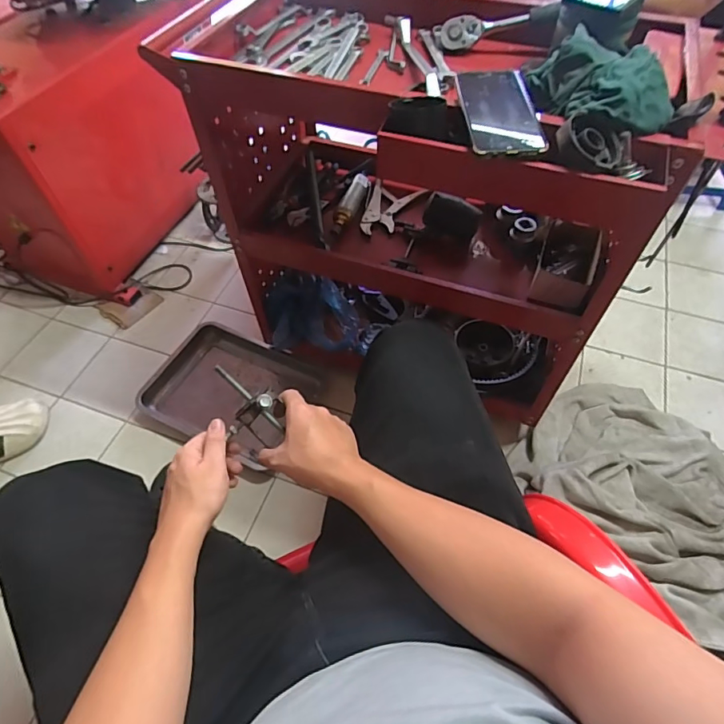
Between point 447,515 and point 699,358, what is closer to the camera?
point 447,515

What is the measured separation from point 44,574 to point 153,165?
3.762ft

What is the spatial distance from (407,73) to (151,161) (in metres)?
0.87

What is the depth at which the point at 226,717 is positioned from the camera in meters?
0.33

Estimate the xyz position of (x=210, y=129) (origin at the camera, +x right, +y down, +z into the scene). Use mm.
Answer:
(-233, -356, 708)

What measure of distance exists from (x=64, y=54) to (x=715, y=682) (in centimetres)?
152.8

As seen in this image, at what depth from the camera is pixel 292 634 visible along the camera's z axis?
38.6 centimetres

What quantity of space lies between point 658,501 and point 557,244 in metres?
0.55

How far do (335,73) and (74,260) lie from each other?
0.89 m

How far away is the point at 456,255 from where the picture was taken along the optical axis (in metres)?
0.88

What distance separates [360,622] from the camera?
38.5cm

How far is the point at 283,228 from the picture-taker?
0.91 m

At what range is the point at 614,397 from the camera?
1058 millimetres

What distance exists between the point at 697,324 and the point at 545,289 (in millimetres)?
643

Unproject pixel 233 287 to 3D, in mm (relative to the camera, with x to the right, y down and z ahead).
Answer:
(-358, -208, 1286)

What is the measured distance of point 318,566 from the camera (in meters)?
0.44

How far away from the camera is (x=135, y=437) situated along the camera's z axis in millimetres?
1057

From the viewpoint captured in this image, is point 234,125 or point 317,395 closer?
point 234,125

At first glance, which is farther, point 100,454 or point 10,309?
point 10,309

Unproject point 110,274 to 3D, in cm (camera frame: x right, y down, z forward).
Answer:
(-67.1, -23.4, 123.1)

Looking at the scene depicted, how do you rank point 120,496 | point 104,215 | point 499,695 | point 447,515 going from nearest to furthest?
point 499,695 < point 447,515 < point 120,496 < point 104,215

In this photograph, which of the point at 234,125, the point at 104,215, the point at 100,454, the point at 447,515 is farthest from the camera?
the point at 104,215

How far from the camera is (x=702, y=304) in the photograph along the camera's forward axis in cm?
117.8
